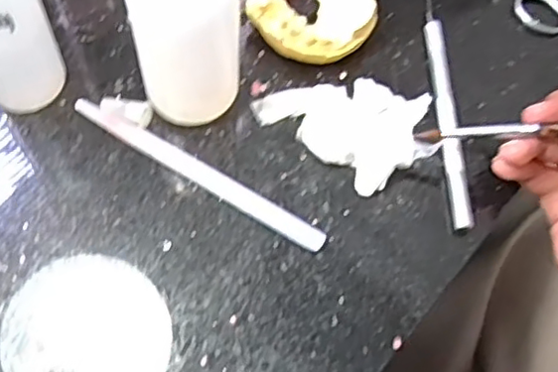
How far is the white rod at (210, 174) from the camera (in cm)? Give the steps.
Edge pixels: (76, 102), (322, 246)
Actual span ≈ 13.6 cm
Span in the image = √((322 - 76)² + (246 - 102)²) = 285 px
Focal length ≈ 630 px
Depth = focal length · actual span / span in the image = 630 · 13.6 / 285 = 30.1 cm
